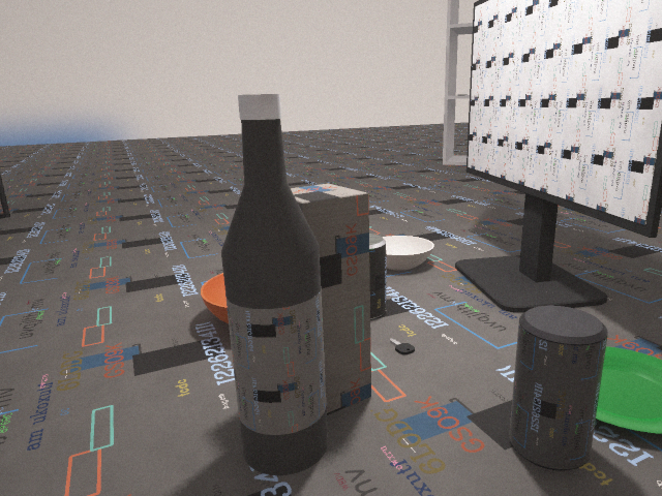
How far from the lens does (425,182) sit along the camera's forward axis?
1764 millimetres

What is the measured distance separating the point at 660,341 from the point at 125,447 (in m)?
0.613

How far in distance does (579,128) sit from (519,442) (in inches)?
16.10

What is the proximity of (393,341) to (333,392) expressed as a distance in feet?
0.514

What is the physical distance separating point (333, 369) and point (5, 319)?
0.547 m

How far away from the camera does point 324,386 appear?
413 millimetres

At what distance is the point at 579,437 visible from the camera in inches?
14.81

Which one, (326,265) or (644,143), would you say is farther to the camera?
(644,143)

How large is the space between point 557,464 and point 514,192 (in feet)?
4.130

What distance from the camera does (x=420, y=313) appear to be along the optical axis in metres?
0.689

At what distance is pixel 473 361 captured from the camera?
0.559 metres

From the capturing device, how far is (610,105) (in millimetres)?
545

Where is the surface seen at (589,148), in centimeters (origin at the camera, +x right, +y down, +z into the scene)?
(32.2, -12.4, 58.9)

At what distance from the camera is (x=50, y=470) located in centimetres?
42.3

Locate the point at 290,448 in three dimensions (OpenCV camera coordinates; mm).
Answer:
(-33, 164, 395)

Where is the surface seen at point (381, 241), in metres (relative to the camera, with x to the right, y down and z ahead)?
(0.069, -0.009, 0.659)

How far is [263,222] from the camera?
0.351 meters

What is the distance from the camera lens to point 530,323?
0.378 m

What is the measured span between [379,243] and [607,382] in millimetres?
312

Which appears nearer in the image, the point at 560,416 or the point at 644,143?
the point at 560,416
